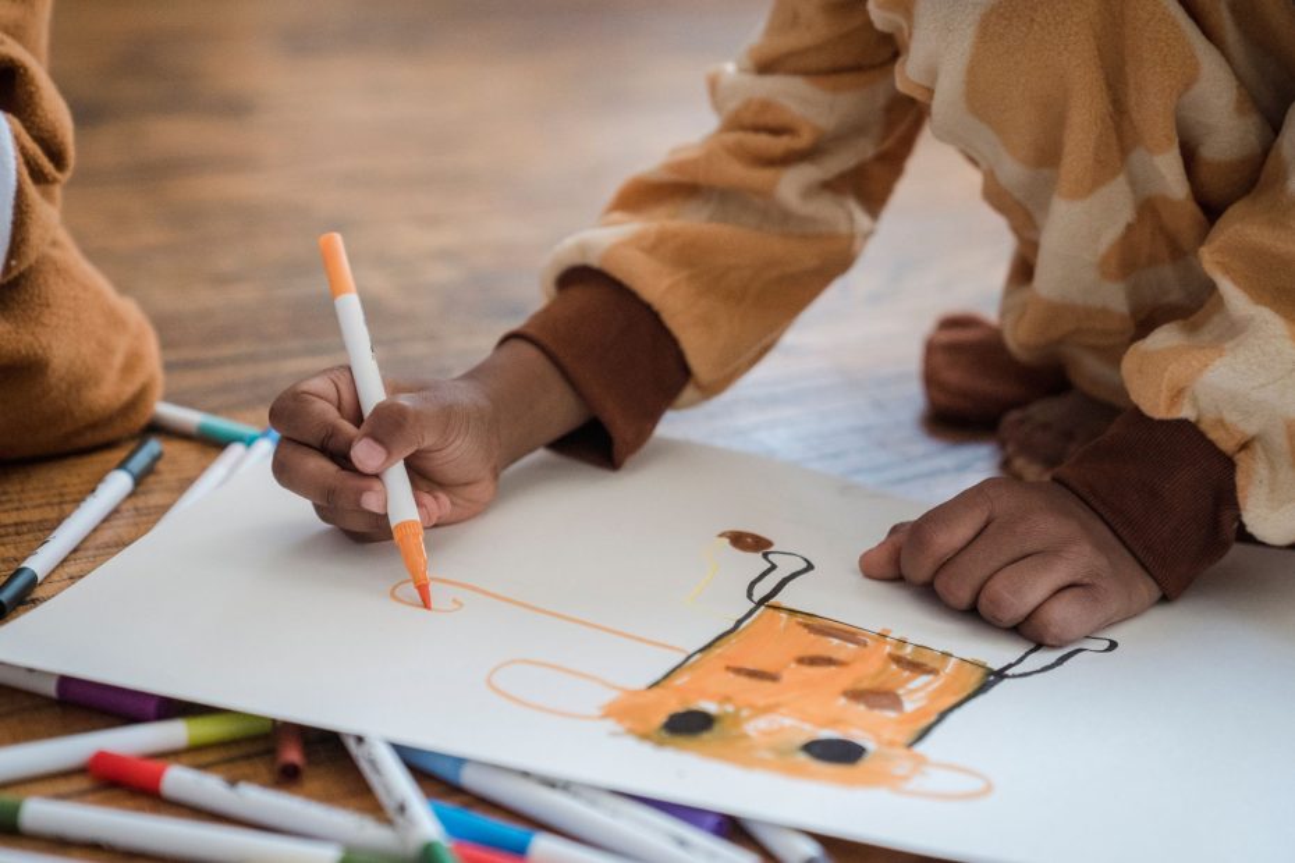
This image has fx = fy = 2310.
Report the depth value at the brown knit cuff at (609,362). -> 97.0 centimeters.
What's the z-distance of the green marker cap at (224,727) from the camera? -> 76.7 centimeters.
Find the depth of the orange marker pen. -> 86.3 centimeters.
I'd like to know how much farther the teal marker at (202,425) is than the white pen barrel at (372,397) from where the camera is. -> 14.8 centimeters.
